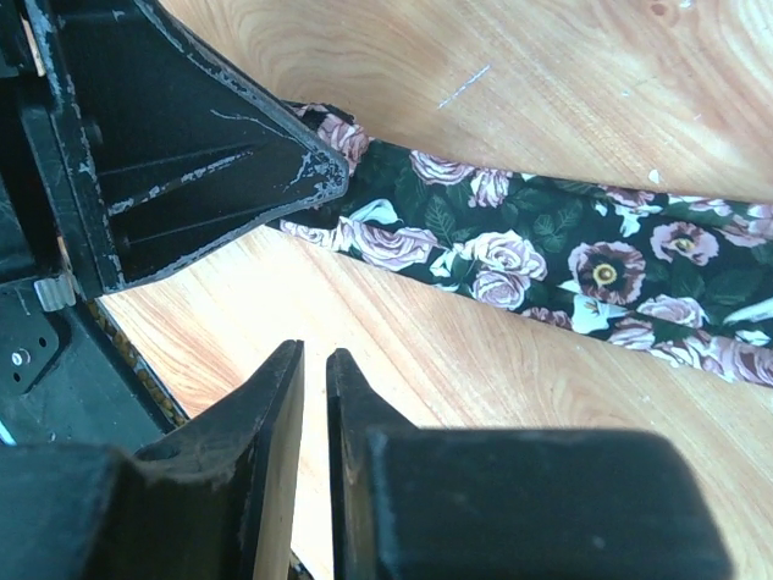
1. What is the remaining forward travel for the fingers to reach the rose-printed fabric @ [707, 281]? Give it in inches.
0.9 in.
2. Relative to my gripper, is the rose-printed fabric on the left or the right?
Right.
